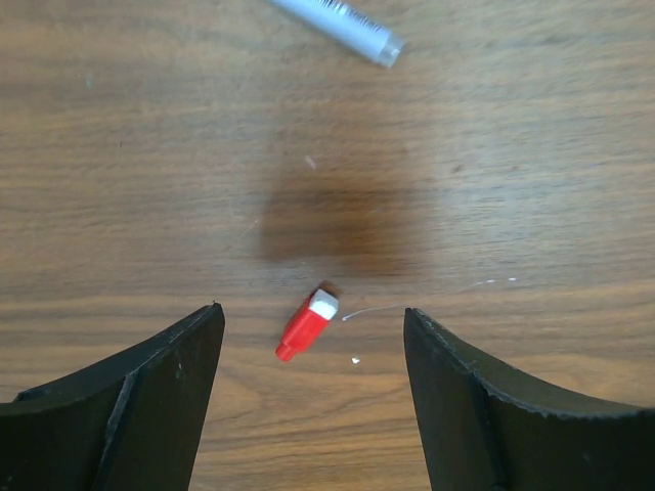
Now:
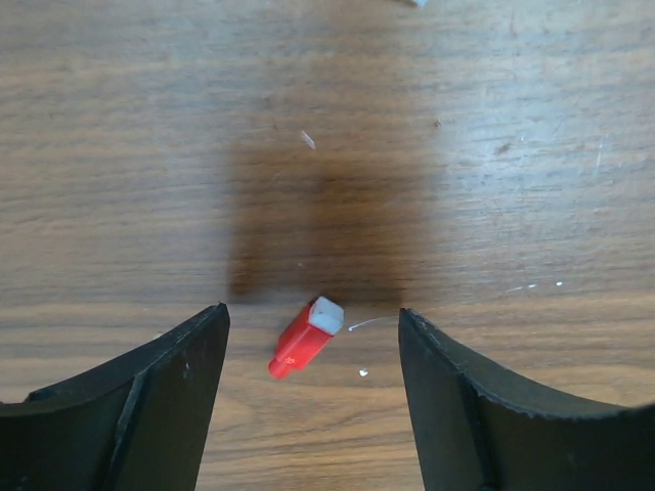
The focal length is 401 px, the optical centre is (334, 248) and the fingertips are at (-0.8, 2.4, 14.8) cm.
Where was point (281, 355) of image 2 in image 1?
[286, 342]
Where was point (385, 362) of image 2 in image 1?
[374, 350]
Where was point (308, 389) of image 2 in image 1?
[309, 375]
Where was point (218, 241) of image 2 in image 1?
[238, 242]
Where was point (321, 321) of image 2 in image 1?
[320, 311]
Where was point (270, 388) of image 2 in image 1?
[276, 374]
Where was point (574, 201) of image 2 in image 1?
[515, 209]
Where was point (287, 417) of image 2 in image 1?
[290, 404]
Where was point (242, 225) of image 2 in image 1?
[257, 229]
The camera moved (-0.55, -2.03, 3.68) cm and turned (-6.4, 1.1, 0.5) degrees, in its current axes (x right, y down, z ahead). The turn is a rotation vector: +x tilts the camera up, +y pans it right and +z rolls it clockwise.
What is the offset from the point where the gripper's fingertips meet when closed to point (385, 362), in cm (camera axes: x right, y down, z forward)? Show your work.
Same point in image 1: (374, 350)
Lens distortion: small
Corrected for the turn = (374, 350) rotated by (6.4, -1.1, -0.5) degrees = (366, 303)
Disparity in y = 303 − 362 = -59 px
Pixels from centre = 303 − 248 = 55 px
Depth = (focal length × move down − pixels from centre × move ahead) / disparity = (401 × (-2.03) − 55 × 3.68) / (-59) = (-814.03 − 202.4) / (-59) = -1016.43 / (-59) = 17.2 cm
Right of the camera = (x − centre x) × depth / focal length = (385 − 334) × 17.2 / 401 = 2.2 cm
Down from the camera = (y − centre y) × depth / focal length = (362 − 248) × 17.2 / 401 = 4.9 cm
From the fingertips = (right, down, depth) − fingertips = (2.2, 4.9, 17.2) − (-0.8, 2.4, 14.8) = (3.0, 2.5, 2.4) cm
If I closed now, would that point be between the fingertips? no
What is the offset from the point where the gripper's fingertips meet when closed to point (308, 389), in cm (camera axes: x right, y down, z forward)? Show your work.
Same point in image 1: (309, 375)
Lens distortion: small
Corrected for the turn = (309, 375) rotated by (6.4, -1.1, -0.5) degrees = (303, 328)
Disparity in y = 328 − 389 = -61 px
Pixels from centre = 328 − 248 = 80 px
Depth = (focal length × move down − pixels from centre × move ahead) / disparity = (401 × (-2.03) − 80 × 3.68) / (-61) = (-814.03 − 294.4) / (-61) = -1108.43 / (-61) = 18.2 cm
Right of the camera = (x − centre x) × depth / focal length = (308 − 334) × 18.2 / 401 = -1.2 cm
Down from the camera = (y − centre y) × depth / focal length = (389 − 248) × 18.2 / 401 = 6.4 cm
From the fingertips = (right, down, depth) − fingertips = (-1.2, 6.4, 18.2) − (-0.8, 2.4, 14.8) = (-0.4, 4.0, 3.4) cm
If I closed now, would that point be between the fingertips? no
